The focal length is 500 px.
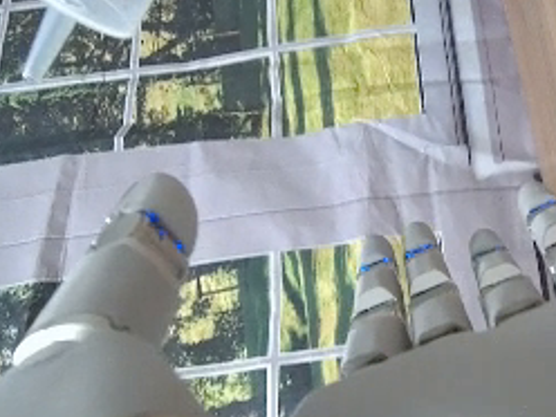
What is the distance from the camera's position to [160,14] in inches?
31.29

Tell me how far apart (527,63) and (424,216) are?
0.20 m

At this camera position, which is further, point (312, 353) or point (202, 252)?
point (202, 252)

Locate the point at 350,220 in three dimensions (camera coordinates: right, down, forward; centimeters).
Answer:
(8.8, 1.3, 58.8)

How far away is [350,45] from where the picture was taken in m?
0.68

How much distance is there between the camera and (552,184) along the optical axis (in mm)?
490

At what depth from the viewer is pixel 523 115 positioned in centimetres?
57.3

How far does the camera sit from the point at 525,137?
1.851 feet

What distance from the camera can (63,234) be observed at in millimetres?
690

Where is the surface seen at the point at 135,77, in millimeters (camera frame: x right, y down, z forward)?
(-176, -162, 769)

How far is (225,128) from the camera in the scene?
0.70 meters

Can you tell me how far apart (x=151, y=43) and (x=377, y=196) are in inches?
15.46

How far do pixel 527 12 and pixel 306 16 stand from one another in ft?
1.02

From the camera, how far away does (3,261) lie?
0.70 metres

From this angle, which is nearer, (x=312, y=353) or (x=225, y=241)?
(x=312, y=353)

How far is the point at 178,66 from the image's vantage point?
757 mm

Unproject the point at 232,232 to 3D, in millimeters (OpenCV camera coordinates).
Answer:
(-45, 26, 632)

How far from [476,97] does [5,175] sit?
0.59 metres

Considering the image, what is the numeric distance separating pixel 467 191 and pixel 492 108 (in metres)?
0.11

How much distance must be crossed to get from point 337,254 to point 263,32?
0.32m
